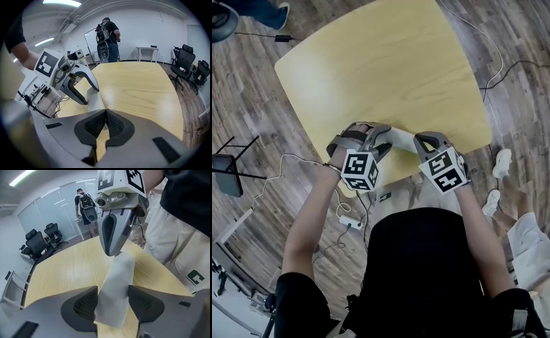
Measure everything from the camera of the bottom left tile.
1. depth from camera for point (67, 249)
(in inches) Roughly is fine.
Relative to the camera, point (67, 249) sits at a depth of 14 in.
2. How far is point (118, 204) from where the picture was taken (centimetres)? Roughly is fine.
The z-distance from the camera to point (118, 204) is 10 cm.
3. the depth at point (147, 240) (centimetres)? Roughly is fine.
Point (147, 240) sits 24 cm from the camera.
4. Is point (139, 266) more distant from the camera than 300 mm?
No.
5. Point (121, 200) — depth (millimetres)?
In camera coordinates, point (121, 200) has a depth of 91 mm.
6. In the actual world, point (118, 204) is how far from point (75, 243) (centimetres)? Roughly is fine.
The distance from point (118, 204) to point (75, 243) is 270 cm.
